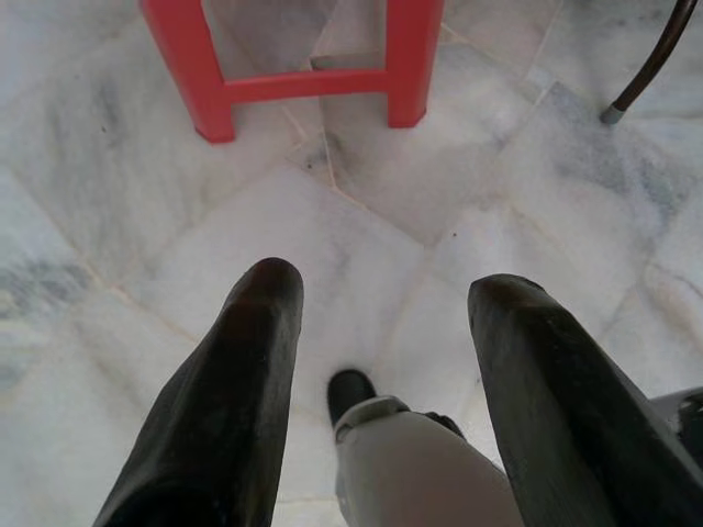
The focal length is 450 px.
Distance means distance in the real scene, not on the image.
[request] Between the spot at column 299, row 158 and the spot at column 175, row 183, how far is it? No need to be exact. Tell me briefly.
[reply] About 7 inches apart.
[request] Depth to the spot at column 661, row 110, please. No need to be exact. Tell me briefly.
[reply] That's 27 inches.
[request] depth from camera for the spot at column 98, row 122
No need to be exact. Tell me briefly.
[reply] 26 inches from the camera.
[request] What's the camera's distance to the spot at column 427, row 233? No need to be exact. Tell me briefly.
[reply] The spot at column 427, row 233 sits about 26 inches away.
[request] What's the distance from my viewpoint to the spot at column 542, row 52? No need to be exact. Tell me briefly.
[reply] Roughly 27 inches from the viewpoint.
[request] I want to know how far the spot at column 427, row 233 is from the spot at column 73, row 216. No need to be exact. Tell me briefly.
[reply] Estimated: 20 inches.
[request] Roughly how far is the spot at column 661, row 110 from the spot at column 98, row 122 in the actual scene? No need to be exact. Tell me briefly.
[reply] ~34 inches
